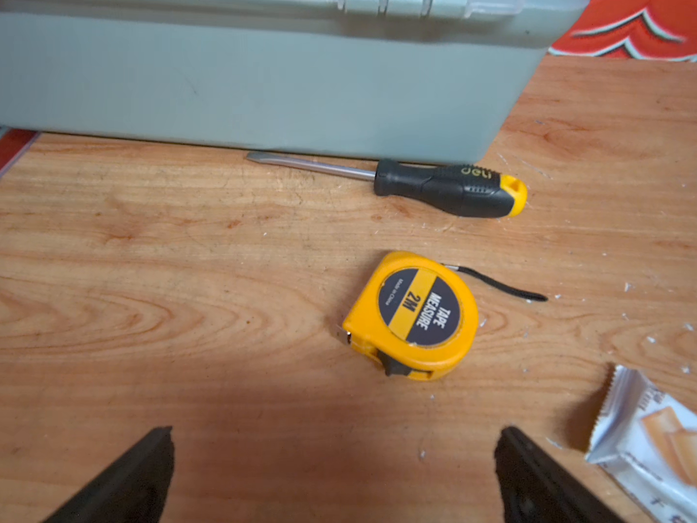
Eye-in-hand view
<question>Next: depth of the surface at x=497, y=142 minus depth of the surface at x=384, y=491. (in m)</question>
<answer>~0.145 m</answer>
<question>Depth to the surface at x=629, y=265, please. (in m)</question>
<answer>~0.217 m</answer>
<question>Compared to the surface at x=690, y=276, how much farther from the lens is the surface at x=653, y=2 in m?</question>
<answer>~0.157 m</answer>
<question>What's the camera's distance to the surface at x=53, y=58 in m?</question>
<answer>~0.187 m</answer>
